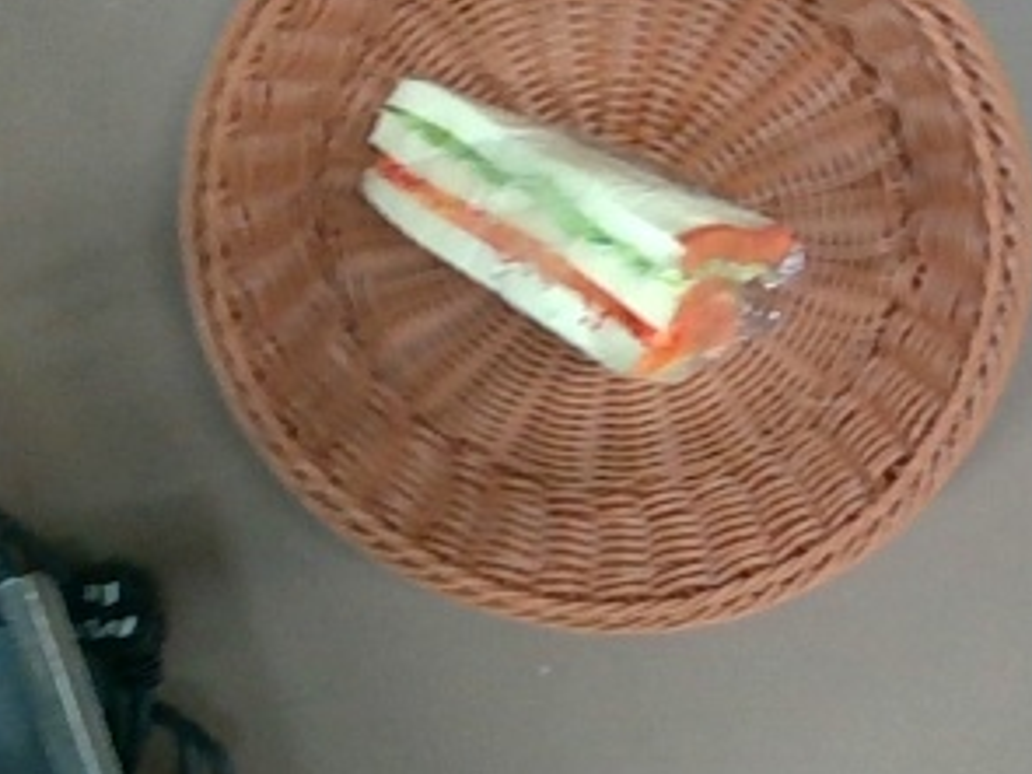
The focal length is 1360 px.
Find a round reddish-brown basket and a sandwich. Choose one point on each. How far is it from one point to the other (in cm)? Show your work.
Round reddish-brown basket: at (281, 355), depth ≈ 49.6 cm
Sandwich: at (575, 232), depth ≈ 41.6 cm
Difference across the image ≈ 12.2 cm
Depth difference = 49.6 - 41.6 = 8.0 cm
Total distance = √(difference across the image² + depth difference²) = √(12.2² + 8.0²) = 14.6 cm
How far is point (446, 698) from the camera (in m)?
0.580
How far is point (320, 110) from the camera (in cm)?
49.1
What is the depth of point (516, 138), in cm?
44.5
